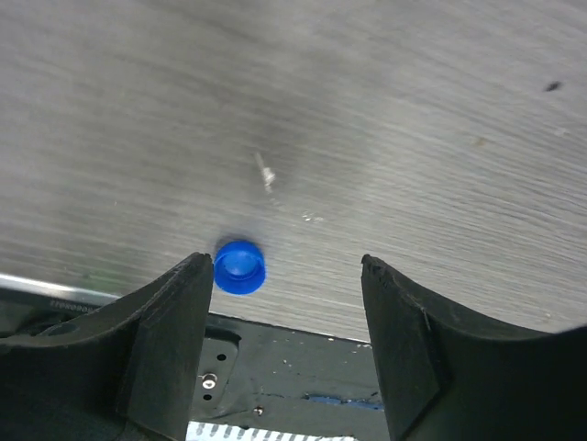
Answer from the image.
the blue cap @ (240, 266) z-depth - 21.4 centimetres
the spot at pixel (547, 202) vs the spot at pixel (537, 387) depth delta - 17.2 centimetres
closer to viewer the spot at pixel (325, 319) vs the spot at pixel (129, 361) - The spot at pixel (129, 361)
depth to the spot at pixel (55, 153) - 17.7 centimetres
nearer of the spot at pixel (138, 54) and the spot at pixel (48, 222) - The spot at pixel (138, 54)
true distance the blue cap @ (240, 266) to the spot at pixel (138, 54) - 12.1 centimetres
